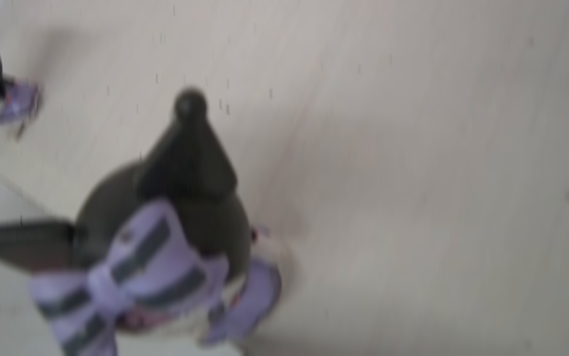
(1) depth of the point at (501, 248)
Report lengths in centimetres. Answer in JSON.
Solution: {"answer_cm": 9.5}
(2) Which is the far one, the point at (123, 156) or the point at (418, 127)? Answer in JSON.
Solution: {"answer": "point at (123, 156)"}
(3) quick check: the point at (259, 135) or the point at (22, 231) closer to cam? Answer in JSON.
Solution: {"answer": "point at (22, 231)"}
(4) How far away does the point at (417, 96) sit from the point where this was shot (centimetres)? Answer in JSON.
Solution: {"answer_cm": 11.4}
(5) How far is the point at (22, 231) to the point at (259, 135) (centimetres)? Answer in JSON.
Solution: {"answer_cm": 7.8}
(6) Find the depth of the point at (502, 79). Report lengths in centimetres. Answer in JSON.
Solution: {"answer_cm": 10.9}
